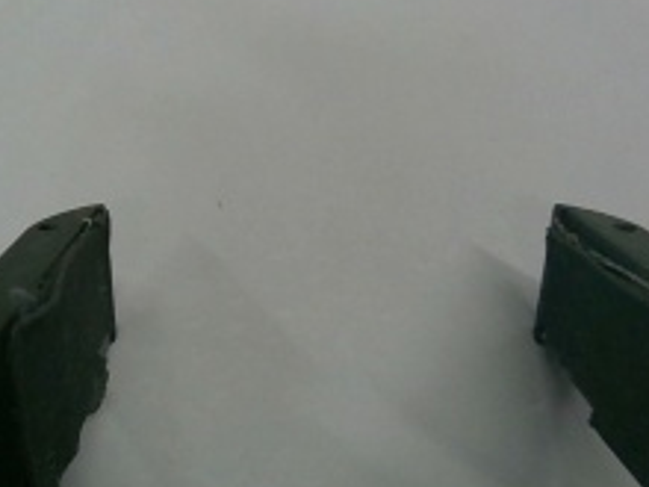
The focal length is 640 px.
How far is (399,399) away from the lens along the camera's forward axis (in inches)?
4.59

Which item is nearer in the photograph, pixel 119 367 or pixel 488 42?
pixel 119 367

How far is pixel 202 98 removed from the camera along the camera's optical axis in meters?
0.14

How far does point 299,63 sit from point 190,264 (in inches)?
2.17

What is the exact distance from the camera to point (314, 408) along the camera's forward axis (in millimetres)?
115

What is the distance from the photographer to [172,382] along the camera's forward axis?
11.4 centimetres

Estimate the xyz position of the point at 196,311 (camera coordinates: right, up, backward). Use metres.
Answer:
(-0.024, -0.013, -0.120)

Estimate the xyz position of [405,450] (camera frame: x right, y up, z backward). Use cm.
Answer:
(1.4, -3.5, -11.4)

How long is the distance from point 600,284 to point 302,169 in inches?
2.50

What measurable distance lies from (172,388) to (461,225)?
0.07 metres

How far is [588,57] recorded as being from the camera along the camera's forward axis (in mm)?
152

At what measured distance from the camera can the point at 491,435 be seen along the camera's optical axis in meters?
0.12

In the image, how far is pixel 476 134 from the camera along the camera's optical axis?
139 mm

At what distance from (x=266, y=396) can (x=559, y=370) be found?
5.1 centimetres

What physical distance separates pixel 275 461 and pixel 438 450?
0.03 metres

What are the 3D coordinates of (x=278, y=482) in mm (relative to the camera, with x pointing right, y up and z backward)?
(-8, -40, -109)

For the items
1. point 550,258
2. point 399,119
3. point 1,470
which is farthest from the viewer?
point 399,119

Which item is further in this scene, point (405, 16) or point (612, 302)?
point (405, 16)

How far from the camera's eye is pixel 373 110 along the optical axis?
0.14m

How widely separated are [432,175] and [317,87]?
0.03 meters

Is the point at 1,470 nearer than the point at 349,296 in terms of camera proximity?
Yes

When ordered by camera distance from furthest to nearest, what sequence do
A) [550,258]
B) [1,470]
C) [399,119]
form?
[399,119] → [550,258] → [1,470]

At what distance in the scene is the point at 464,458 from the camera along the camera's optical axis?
0.11 meters
